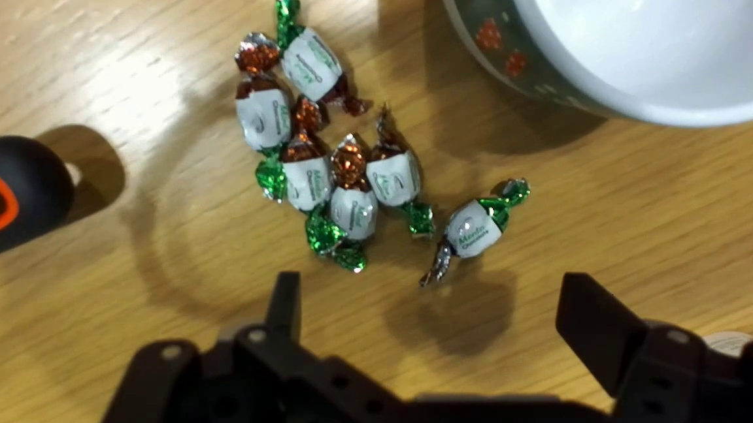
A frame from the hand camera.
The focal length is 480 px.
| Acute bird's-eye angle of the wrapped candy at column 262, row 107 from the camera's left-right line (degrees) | 82° |
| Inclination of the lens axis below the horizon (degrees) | 73° |
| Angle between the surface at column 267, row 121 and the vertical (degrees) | 77° |
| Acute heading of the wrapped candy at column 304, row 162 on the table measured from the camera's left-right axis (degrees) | 80° |
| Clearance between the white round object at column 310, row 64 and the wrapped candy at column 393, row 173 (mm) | 25 mm |
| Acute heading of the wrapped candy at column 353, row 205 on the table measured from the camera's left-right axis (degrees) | 88° |
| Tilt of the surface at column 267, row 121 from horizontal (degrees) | 13° |
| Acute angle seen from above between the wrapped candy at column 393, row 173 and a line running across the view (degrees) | 65° |
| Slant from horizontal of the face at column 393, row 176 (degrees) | 13° |
